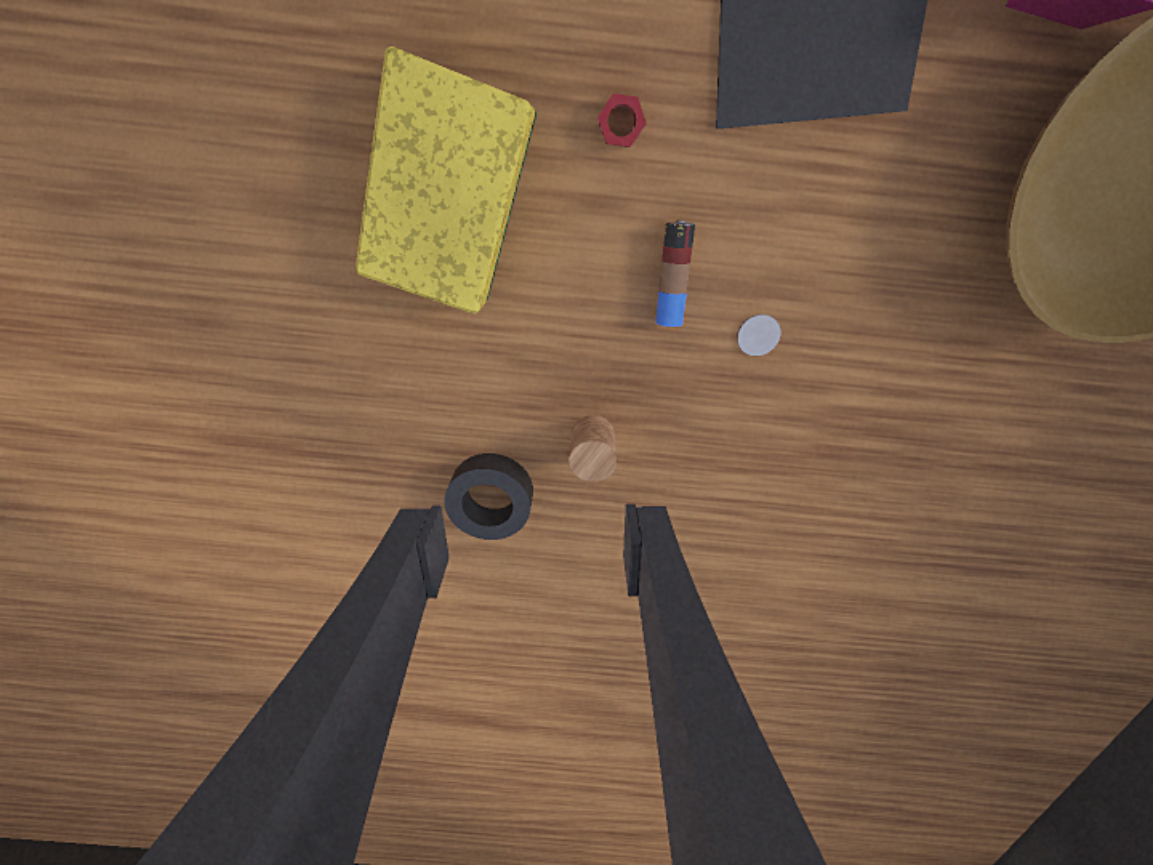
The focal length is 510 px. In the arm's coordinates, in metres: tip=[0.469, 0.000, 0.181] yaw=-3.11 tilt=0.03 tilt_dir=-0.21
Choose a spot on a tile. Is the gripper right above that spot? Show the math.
Tile: pixel (815, 60)
Going straight down, the gripper lands at: (565, 328)
Offset right in the image ≈ 0.112 m
Offset up in the image ≈ 0.121 m
Image right, in the arm's axes = (cos(yaw), sin(yaw)) = (cos(-3.11), sin(-3.11)) = (-1.000, -0.032)
Image up, in the arm's axes = (-sin(yaw), cos(yaw)) = (0.032, -1.000)
Move = offset right · image right + offset up · image up = 0.112 · (-1.000, -0.032) + 0.121 · (0.032, -1.000) = (-0.108, -0.125) m
Target = tip + move = (0.469, 0.000) + (-0.108, -0.125) = (0.361, -0.125) m
Length of the move = √((-0.108)² + (-0.125)²) = 0.165 m
Lined up (within 0.02 m)? 0.165 ≥ 0.02, so no
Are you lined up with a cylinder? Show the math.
Cylinder: pixel (593, 449)
Going straight down, the gripper lands at: (565, 328)
Offset right in the image ≈ 0.016 m
Offset up in the image ≈ -0.059 m
Image right, in the arm's axes = (cos(yaw), sin(yaw)) = (cos(-3.11), sin(-3.11)) = (-1.000, -0.032)
Image up, in the arm's axes = (-sin(yaw), cos(yaw)) = (0.032, -1.000)
Move = offset right · image right + offset up · image up = 0.016 · (-1.000, -0.032) + (-0.059) · (0.032, -1.000) = (-0.018, 0.058) m
Target = tip + move = (0.469, 0.000) + (-0.018, 0.058) = (0.451, 0.058) m
Length of the move = √((-0.018)² + 0.058²) = 0.061 m
Lined up (within 0.02 m)? 0.061 ≥ 0.02, so no
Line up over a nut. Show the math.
Nut: pixel (638, 119)
Going straight down, the gripper lands at: (565, 328)
Offset right in the image ≈ 0.035 m
Offset up in the image ≈ 0.098 m
Image right, in the arm's axes = (cos(yaw), sin(yaw)) = (cos(-3.11), sin(-3.11)) = (-1.000, -0.032)
Image up, in the arm's axes = (-sin(yaw), cos(yaw)) = (0.032, -1.000)
Move = offset right · image right + offset up · image up = 0.035 · (-1.000, -0.032) + 0.098 · (0.032, -1.000) = (-0.032, -0.099) m
Target = tip + move = (0.469, 0.000) + (-0.032, -0.099) = (0.437, -0.099) m
Length of the move = √((-0.032)² + (-0.099)²) = 0.104 m
Lined up already (within 0.02 m)? 0.104 ≥ 0.02, so no
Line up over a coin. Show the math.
Coin: pixel (758, 335)
Going straight down, the gripper lands at: (565, 328)
Offset right in the image ≈ 0.107 m
Offset up in the image ≈ -0.003 m
Image right, in the arm's axes = (cos(yaw), sin(yaw)) = (cos(-3.11), sin(-3.11)) = (-1.000, -0.032)
Image up, in the arm's axes = (-sin(yaw), cos(yaw)) = (0.032, -1.000)
Move = offset right · image right + offset up · image up = 0.107 · (-1.000, -0.032) + (-0.003) · (0.032, -1.000) = (-0.107, 0.000) m
Target = tip + move = (0.469, 0.000) + (-0.107, 0.000) = (0.362, 0.000) m
Length of the move = √((-0.107)² + 0.000²) = 0.107 m
Lined up already (within 0.02 m)? 0.107 ≥ 0.02, so no
